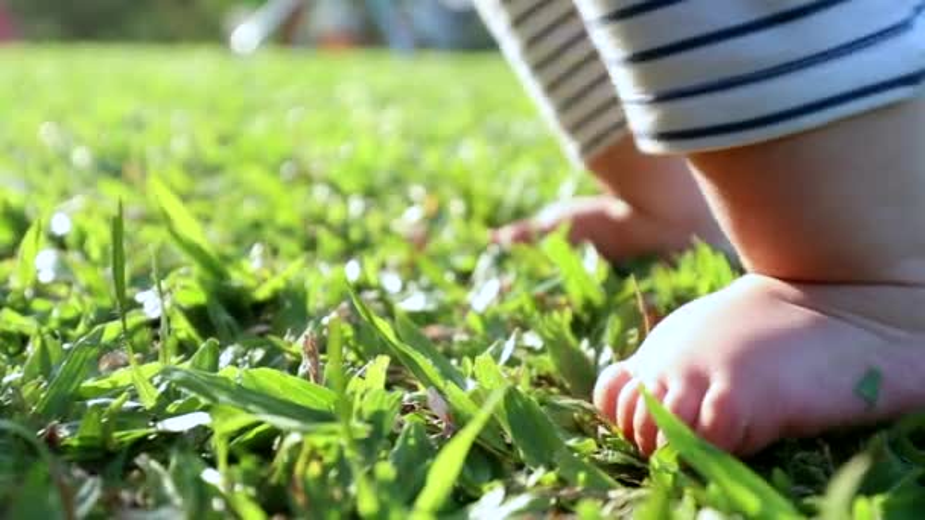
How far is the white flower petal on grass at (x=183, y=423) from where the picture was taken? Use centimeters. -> 53.8 cm
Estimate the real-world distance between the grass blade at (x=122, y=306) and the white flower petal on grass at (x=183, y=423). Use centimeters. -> 5.7 cm
